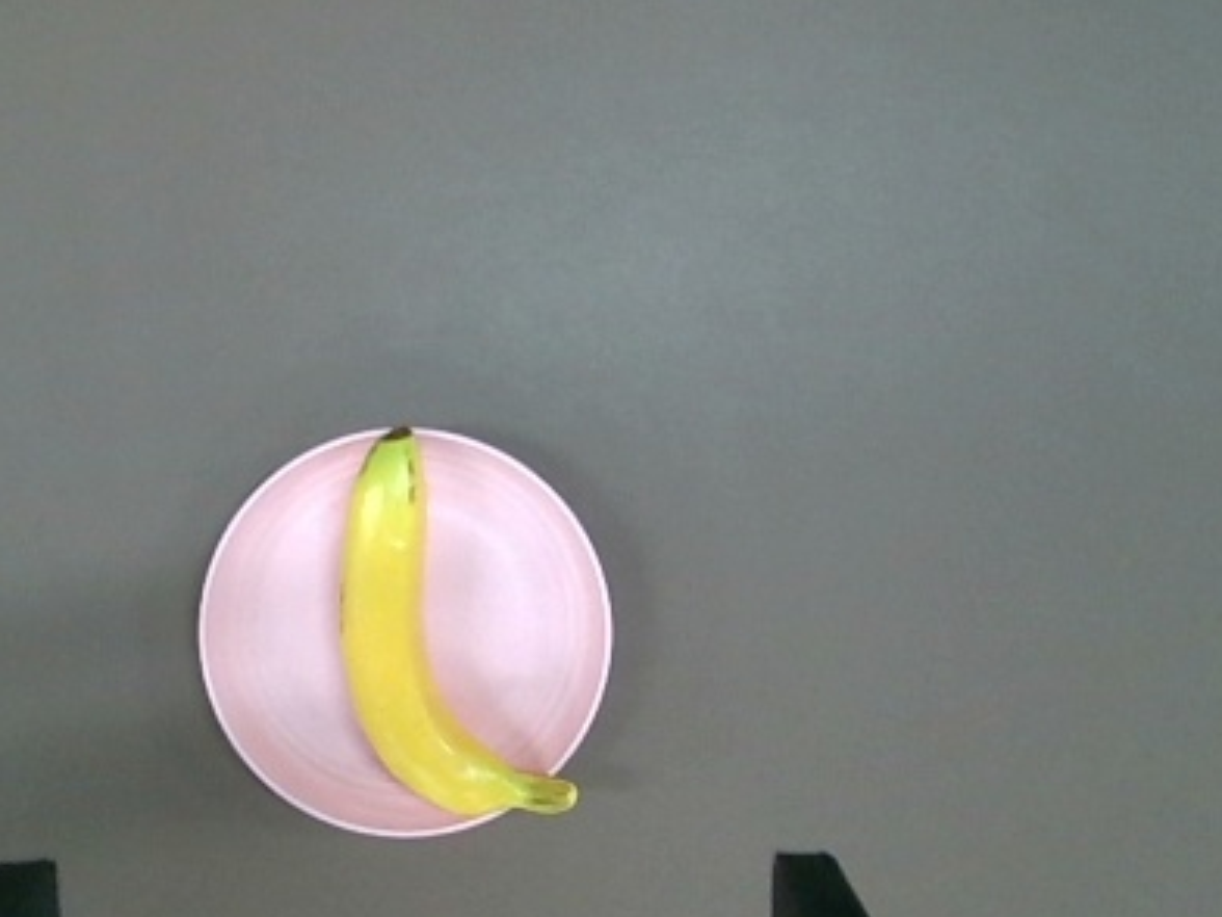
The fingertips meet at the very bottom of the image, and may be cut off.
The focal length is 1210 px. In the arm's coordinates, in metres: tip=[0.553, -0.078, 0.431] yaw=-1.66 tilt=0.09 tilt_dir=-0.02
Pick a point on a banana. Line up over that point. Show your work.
Banana: pixel (409, 722)
Going straight down, the gripper lands at: (473, 535)
Error right in the image ≈ -0.031 m
Error up in the image ≈ -0.083 m
Image right, in the arm's axes = (cos(yaw), sin(yaw)) = (cos(-1.66), sin(-1.66)) = (-0.089, -0.996)
Image up, in the arm's axes = (-sin(yaw), cos(yaw)) = (0.996, -0.089)
Move = error right × image right + error up × image up = -0.031 × (-0.089, -0.996) + (-0.083) × (0.996, -0.089) = (-0.080, 0.038) m
New position = tip + move = (0.553, -0.078) + (-0.080, 0.038) = (0.473, -0.040) m
Length of the move = √((-0.080)² + 0.038²) = 0.089 m
Lined up to begin with (within 0.02 m)? 0.089 ≥ 0.02, so no
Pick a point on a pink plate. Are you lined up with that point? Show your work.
Pink plate: pixel (522, 622)
Going straight down, the gripper lands at: (473, 535)
Error right in the image ≈ 0.023 m
Error up in the image ≈ -0.043 m
Image right, in the arm's axes = (cos(yaw), sin(yaw)) = (cos(-1.66), sin(-1.66)) = (-0.089, -0.996)
Image up, in the arm's axes = (-sin(yaw), cos(yaw)) = (0.996, -0.089)
Move = error right × image right + error up × image up = 0.023 × (-0.089, -0.996) + (-0.043) × (0.996, -0.089) = (-0.045, -0.019) m
New position = tip + move = (0.553, -0.078) + (-0.045, -0.019) = (0.508, -0.097) m
Length of the move = √((-0.045)² + (-0.019)²) = 0.049 m
Lined up (within 0.02 m)? 0.049 ≥ 0.02, so no
